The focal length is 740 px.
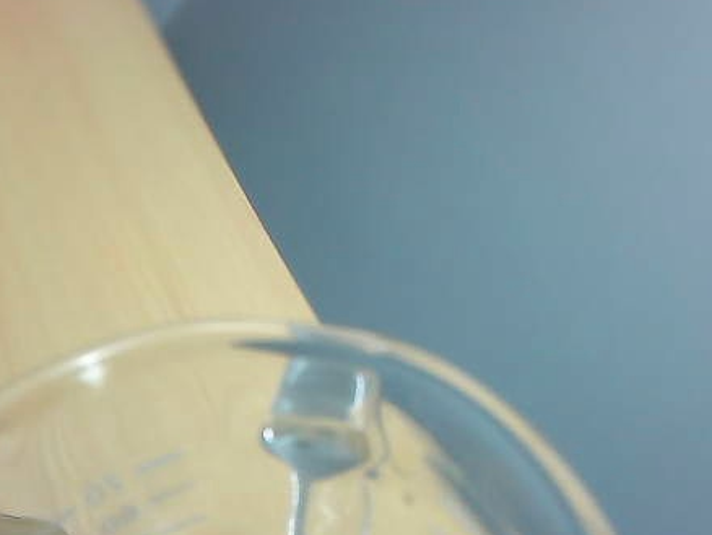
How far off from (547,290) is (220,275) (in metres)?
0.458

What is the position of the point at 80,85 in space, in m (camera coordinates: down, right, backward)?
(-0.179, -0.272, -0.741)

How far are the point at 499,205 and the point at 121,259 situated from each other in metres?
0.571

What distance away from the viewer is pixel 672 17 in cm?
93.0

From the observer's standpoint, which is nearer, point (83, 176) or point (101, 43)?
point (83, 176)

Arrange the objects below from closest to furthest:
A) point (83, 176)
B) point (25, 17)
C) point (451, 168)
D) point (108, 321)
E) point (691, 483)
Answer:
point (108, 321), point (83, 176), point (25, 17), point (691, 483), point (451, 168)

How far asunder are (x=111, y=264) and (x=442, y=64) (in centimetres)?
66.9

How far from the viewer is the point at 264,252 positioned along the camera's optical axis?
79.1 cm

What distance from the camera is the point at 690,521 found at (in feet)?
2.669

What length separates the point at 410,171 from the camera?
1.110m

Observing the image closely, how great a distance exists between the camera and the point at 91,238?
0.603 metres

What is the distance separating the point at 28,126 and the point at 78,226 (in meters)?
0.111

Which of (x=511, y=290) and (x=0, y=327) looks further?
(x=511, y=290)

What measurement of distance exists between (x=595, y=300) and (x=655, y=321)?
76 millimetres

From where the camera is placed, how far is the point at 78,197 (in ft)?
2.049

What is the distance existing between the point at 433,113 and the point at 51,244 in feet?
2.201

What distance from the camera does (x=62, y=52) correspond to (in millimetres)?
760

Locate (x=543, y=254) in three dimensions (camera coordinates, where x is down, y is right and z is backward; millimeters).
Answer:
(-17, 247, -971)

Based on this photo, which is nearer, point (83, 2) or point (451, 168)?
point (83, 2)

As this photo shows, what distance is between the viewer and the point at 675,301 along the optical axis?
0.873 meters

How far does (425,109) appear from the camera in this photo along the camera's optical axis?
110.7 centimetres

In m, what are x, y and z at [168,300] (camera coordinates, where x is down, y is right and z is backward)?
(0.027, -0.158, -0.620)

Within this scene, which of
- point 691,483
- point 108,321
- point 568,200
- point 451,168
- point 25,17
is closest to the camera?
point 108,321
